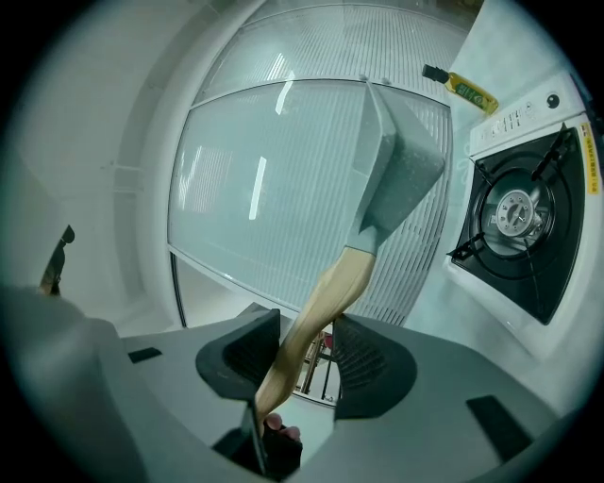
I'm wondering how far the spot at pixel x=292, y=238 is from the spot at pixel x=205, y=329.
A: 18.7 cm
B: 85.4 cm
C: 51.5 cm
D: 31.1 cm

C

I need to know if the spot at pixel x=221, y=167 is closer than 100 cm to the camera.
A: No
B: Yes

B

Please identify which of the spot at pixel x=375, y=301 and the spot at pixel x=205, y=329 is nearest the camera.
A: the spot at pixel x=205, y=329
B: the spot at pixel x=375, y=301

A

